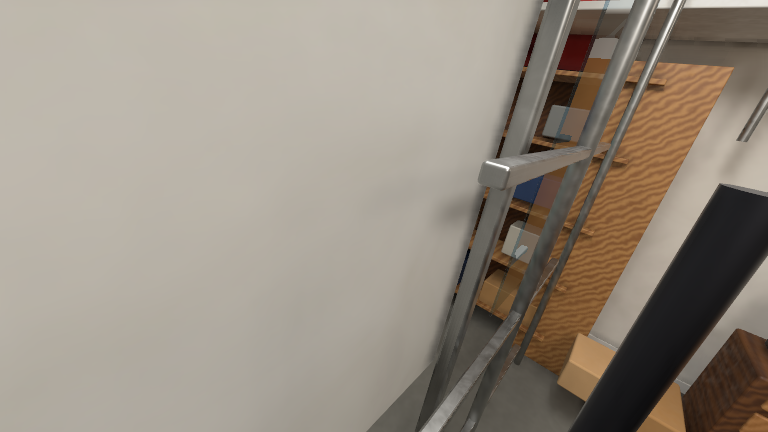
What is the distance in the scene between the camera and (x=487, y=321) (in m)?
2.442

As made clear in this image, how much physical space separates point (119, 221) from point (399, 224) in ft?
0.937

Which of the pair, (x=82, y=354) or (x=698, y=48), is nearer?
(x=82, y=354)

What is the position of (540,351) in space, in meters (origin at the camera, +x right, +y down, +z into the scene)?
(1.078, 0.933, 2.083)

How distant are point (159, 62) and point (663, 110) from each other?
2.010 metres

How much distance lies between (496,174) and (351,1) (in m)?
0.192

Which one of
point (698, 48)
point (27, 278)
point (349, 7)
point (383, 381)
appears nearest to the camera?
point (27, 278)

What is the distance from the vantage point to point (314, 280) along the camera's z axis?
310 millimetres

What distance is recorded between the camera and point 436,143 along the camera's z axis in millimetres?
395

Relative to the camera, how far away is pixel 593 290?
1.804 m

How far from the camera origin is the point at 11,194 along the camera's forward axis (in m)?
0.134

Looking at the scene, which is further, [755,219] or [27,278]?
[755,219]

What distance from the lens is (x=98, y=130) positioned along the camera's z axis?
14.7 centimetres

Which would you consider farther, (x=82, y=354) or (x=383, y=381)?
(x=383, y=381)

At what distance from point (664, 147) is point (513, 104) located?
0.930m

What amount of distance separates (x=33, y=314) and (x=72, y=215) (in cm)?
5.5

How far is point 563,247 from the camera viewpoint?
1.862 m

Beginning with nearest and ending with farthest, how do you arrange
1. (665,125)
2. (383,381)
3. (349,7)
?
(349,7) → (383,381) → (665,125)

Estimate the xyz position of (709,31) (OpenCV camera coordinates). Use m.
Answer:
(1.639, -0.929, 1.522)

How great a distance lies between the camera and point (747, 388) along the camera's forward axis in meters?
1.354

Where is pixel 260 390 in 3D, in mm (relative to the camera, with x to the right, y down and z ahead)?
(-126, 179, 309)

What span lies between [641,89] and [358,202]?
5.658 feet

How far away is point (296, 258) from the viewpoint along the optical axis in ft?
0.918
